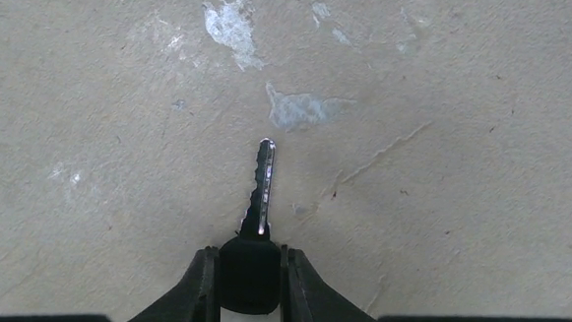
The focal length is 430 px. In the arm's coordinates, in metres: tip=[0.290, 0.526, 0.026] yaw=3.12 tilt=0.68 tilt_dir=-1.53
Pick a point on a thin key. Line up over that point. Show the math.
Thin key: pixel (253, 226)
Going straight down, the gripper lands at: (253, 274)
Gap right in the picture ≈ 0.000 m
Gap up in the picture ≈ 0.016 m
Picture right, in the arm's axes = (cos(yaw), sin(yaw)) = (cos(3.12), sin(3.12)) = (-1.000, 0.022)
Picture up, in the arm's axes = (-sin(yaw), cos(yaw)) = (-0.022, -1.000)
Move = gap right × picture right + gap up × picture up = 0.000 × (-1.000, 0.022) + 0.016 × (-0.022, -1.000) = (0.000, -0.016) m
New position = tip + move = (0.290, 0.526) + (0.000, -0.016) = (0.290, 0.510) m
Distance to move = √(0.000² + (-0.016)²) = 0.016 m
Lined up already (within 0.02 m)? 0.016 < 0.02, so yes
